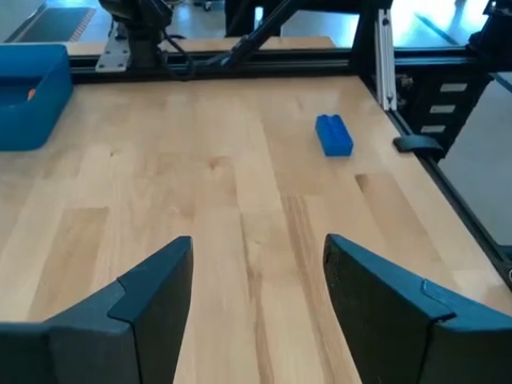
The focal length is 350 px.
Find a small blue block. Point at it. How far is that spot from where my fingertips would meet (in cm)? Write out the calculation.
Where the fingertips would meet: pixel (257, 255), depth ~ 11.0 cm
Small blue block: pixel (331, 127), depth ~ 44.4 cm
Ahead = object depth - fingertip depth = 44.4 - 11.0 = 33.4 cm
Right of the fingertips ~ 12.5 cm
Down from the fingertips ~ -10.7 cm
Straight-line distance = sqrt(ahead**2 + right**2 + down**2) = sqrt(33.4**2 + 12.5**2 + (-10.7)**2) = 37.2 cm
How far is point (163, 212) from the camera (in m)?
0.37
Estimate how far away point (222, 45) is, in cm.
66.2
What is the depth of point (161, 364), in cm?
7.5
